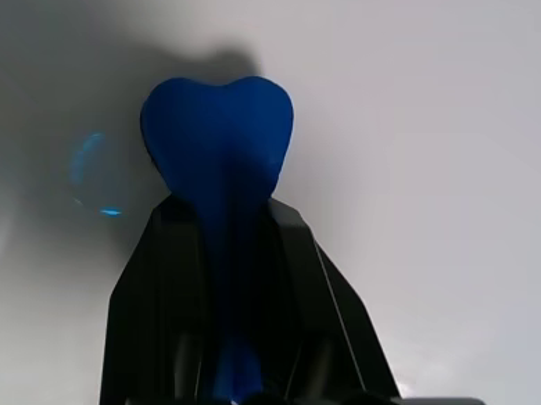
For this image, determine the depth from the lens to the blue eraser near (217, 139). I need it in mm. 127 mm.
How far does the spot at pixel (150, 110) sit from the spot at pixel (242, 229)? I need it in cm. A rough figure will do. 4 cm.
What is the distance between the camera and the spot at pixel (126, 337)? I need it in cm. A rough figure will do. 8 cm.
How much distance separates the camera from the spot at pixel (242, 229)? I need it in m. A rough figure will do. 0.12 m.
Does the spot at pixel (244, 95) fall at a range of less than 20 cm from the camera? Yes.
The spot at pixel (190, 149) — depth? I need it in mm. 126 mm.
